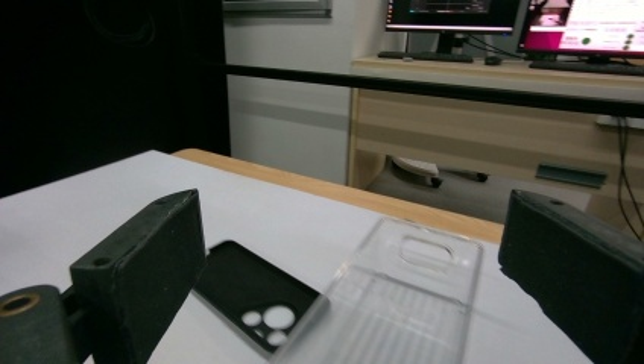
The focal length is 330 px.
**In three-dimensional space, how far apart are the spot at [538, 144] and the phone case near [252, 293]? (in meters)**
Approximately 1.34 m.

**Quick sanity check: the phone case near [252, 293] more than 0.5 m out from the camera? True or false?**
False.

**Camera distance of the spot at [324, 178]? (in meters)**
Approximately 1.78 m.

